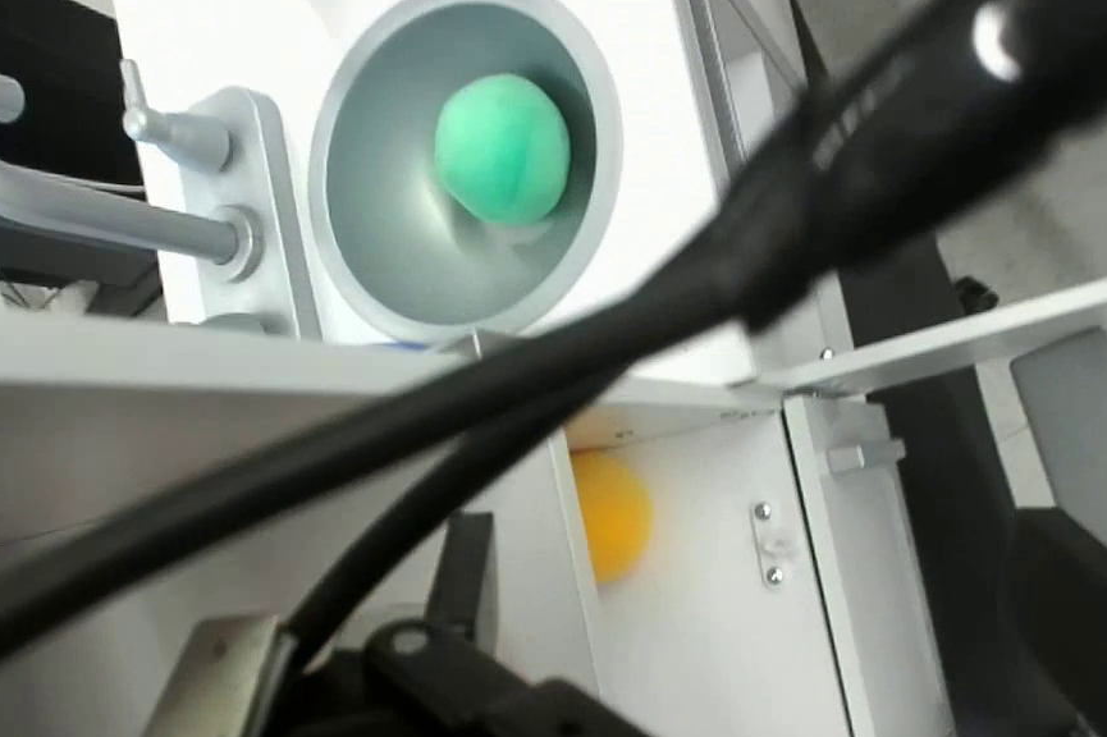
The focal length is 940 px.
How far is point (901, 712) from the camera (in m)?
0.502
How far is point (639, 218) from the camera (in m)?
0.383
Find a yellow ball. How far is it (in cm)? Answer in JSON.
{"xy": [613, 497], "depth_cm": 45.6}
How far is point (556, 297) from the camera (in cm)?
39.8
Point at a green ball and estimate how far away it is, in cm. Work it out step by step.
Pixel: (499, 136)
Edges: (502, 74), (502, 223)
Size in the image = 223 − 74 = 149 px
Real size ≈ 6.6 cm
Depth = focal length × real size / size in the image = 940 × 6.6 / 149 = 41.6 cm
